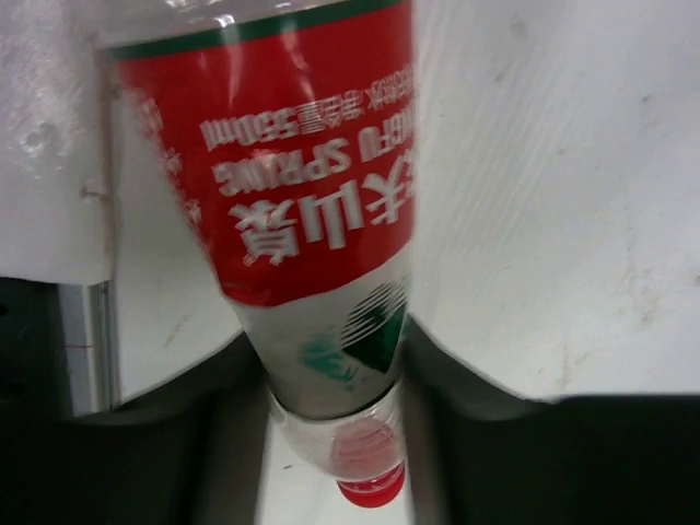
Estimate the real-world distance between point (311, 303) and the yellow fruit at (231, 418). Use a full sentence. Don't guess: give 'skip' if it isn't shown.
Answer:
skip
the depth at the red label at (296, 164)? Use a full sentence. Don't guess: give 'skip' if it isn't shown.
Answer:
Along the camera's viewing axis, the red label at (296, 164) is 7.2 centimetres out.
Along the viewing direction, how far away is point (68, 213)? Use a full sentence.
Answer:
The picture puts point (68, 213) at a depth of 13.8 centimetres.
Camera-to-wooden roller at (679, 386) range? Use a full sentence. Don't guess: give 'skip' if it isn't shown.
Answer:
skip
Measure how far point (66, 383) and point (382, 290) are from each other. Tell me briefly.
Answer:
Straight-line distance, point (66, 383) to point (382, 290): 16.3 centimetres.
